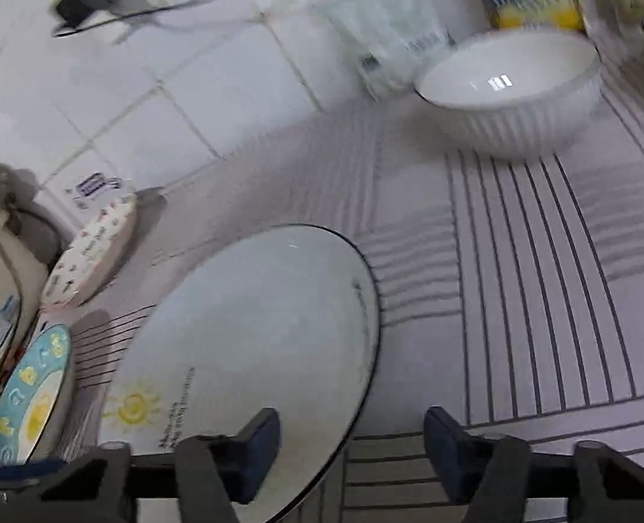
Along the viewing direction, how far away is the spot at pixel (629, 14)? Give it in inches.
It's 10.6 inches away.
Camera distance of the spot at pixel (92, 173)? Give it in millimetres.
About 585 millimetres from the camera.
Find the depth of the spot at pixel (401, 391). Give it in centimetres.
Around 19.5 centimetres.
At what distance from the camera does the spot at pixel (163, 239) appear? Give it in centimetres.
It's 46.7 centimetres away.
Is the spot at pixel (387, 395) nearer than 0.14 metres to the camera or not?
No.
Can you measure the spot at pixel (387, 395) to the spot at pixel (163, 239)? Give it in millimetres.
Looks like 350 millimetres.
